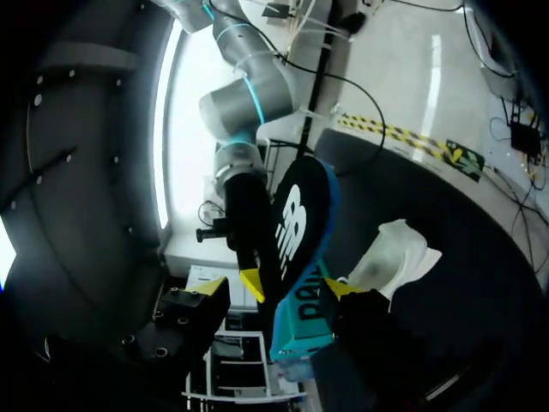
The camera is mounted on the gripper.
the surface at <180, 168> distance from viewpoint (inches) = 115.5
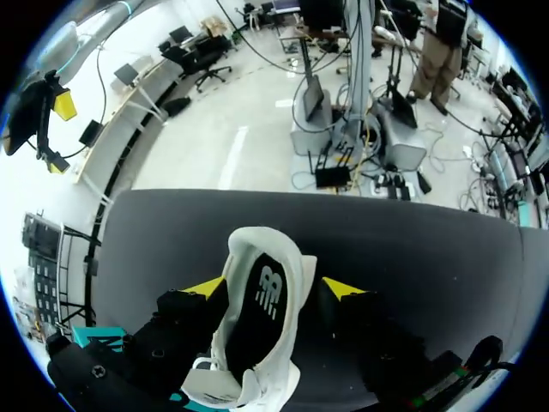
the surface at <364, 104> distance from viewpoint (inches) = 28.5
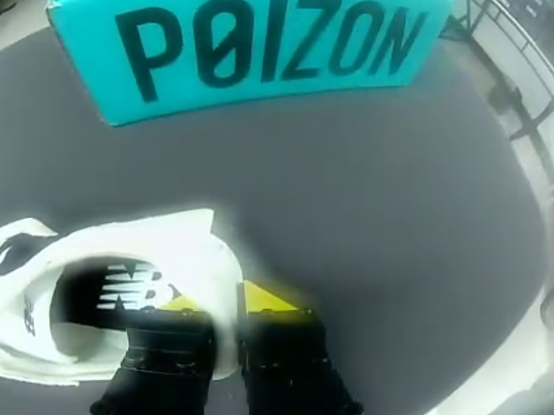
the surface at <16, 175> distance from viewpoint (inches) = 8.1
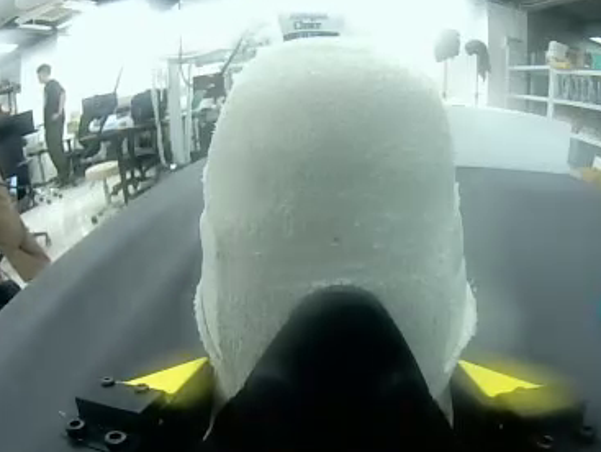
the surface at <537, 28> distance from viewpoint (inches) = 145.4
